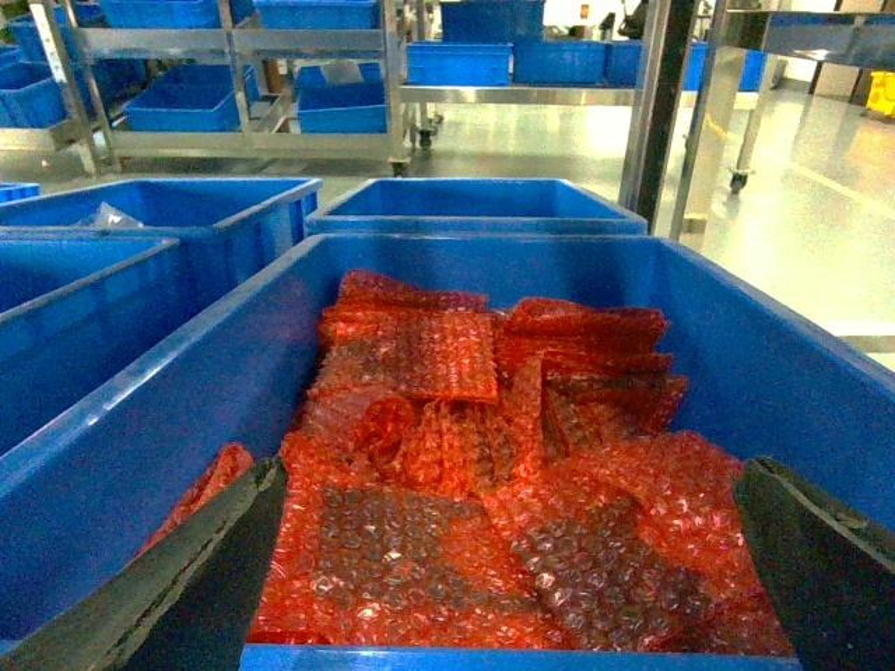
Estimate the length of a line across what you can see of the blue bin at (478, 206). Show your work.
Real size ≈ 35.7 cm
Edge pixels: (326, 206), (620, 206)
Apparent size = 620 - 326 = 294 px
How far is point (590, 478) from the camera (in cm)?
29.4
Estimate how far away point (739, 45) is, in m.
0.698
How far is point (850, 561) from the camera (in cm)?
7.6
